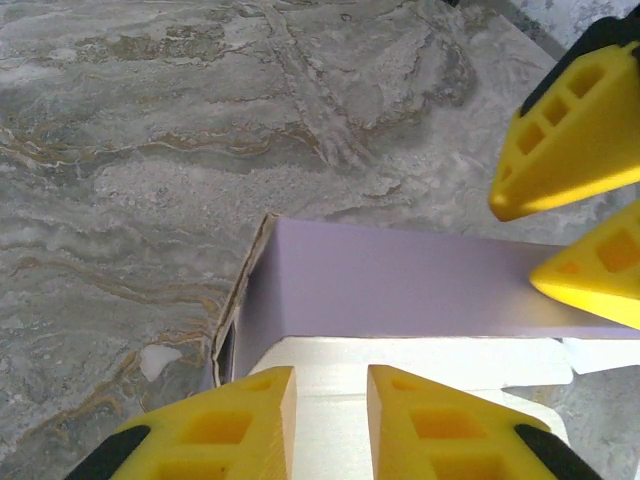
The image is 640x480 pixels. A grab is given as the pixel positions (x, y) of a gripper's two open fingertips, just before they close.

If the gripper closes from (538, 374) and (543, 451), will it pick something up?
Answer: No

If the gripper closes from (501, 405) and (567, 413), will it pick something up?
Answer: Yes

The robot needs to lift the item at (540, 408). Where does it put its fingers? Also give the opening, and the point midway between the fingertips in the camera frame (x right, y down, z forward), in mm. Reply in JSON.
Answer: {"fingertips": [[502, 408], [565, 412]], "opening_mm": 56, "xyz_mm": [149, 120, 275]}

